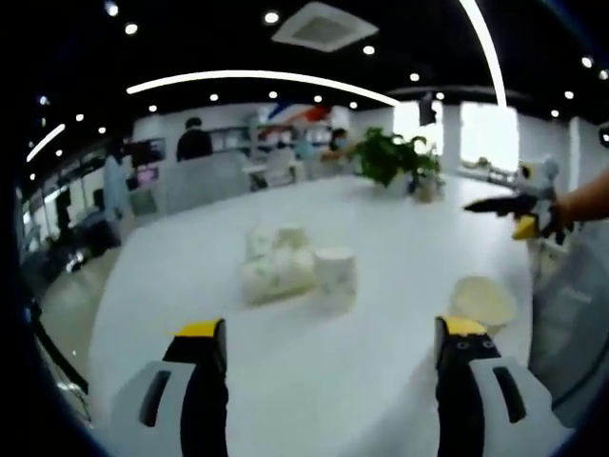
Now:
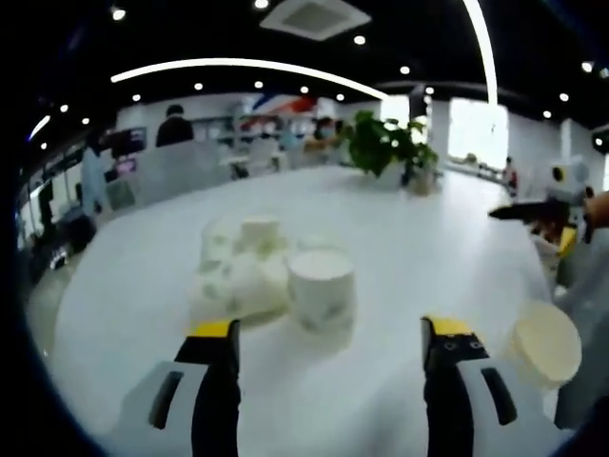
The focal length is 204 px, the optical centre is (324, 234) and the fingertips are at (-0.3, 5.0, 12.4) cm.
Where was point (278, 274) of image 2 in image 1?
[305, 261]
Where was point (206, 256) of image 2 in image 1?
[252, 250]
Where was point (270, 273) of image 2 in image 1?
[300, 260]
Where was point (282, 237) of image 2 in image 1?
[305, 237]
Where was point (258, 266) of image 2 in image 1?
[291, 256]
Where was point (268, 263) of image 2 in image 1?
[298, 253]
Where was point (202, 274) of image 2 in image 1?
[250, 263]
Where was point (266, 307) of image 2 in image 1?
[297, 284]
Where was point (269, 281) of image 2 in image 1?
[299, 267]
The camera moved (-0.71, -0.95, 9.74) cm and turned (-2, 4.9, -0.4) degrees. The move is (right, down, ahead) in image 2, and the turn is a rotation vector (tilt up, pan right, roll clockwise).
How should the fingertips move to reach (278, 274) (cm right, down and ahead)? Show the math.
In image 1: (305, 261)
Lens distortion: too large to triangulate
Depth by eye ≈ 18.9 cm
Right of the camera ≈ -4.5 cm
Down from the camera ≈ 3.9 cm
From the fingertips = (right, down, depth) - fingertips = (-4.5, 3.9, 18.9) - (-0.3, 5.0, 12.4) = (-4.2, -1.1, 6.5) cm
Between the fingers? no
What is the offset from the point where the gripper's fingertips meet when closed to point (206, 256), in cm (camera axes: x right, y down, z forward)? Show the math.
In image 1: (252, 250)
Lens distortion: too large to triangulate
Depth by eye ≈ 21.3 cm
Right of the camera ≈ -14.1 cm
Down from the camera ≈ 2.7 cm
From the fingertips = (right, down, depth) - fingertips = (-14.1, 2.7, 21.3) - (-0.3, 5.0, 12.4) = (-13.8, -2.3, 8.9) cm
Between the fingers? no
